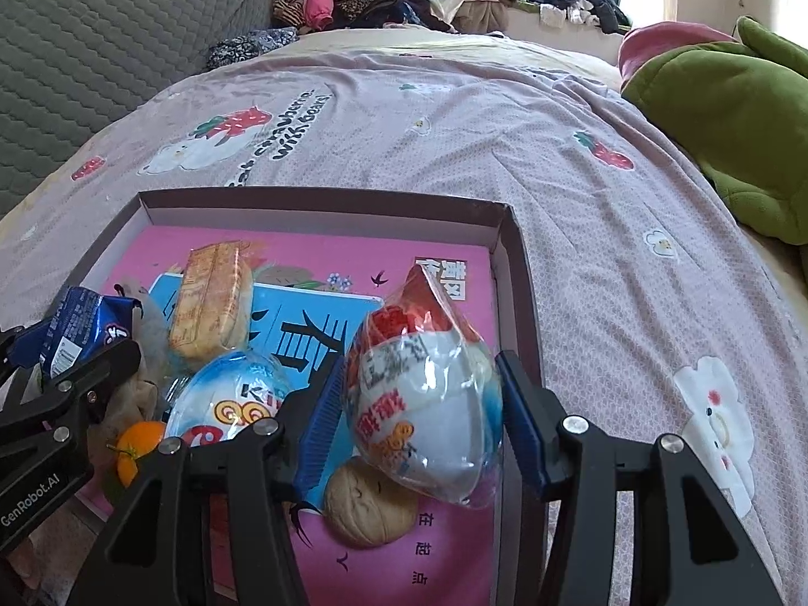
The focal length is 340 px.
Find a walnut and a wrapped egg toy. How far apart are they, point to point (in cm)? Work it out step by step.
Walnut: pixel (370, 509), depth ≈ 9.0 cm
Wrapped egg toy: pixel (426, 394), depth ≈ 8.7 cm
Difference in the image plane ≈ 4.8 cm
Depth difference = 9.0 - 8.7 = 0.3 cm
Distance = √(difference in the image plane² + depth difference²) = √(4.8² + 0.3²) = 4.8 cm
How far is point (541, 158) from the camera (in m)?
0.303
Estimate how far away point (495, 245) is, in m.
0.207
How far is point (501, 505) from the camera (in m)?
0.108
